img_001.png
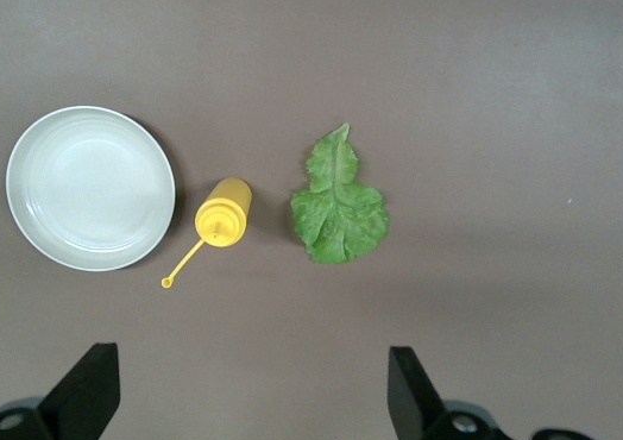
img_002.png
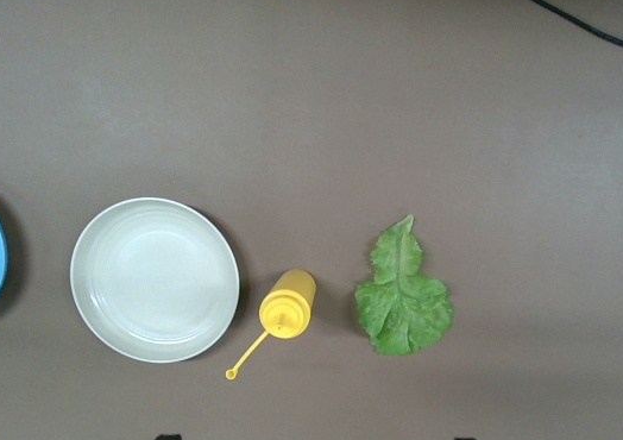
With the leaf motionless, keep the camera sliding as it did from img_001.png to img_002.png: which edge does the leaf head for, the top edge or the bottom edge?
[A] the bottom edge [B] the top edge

[A]

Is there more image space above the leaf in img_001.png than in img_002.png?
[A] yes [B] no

[B]

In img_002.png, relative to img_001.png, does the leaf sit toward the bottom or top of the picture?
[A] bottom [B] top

[A]

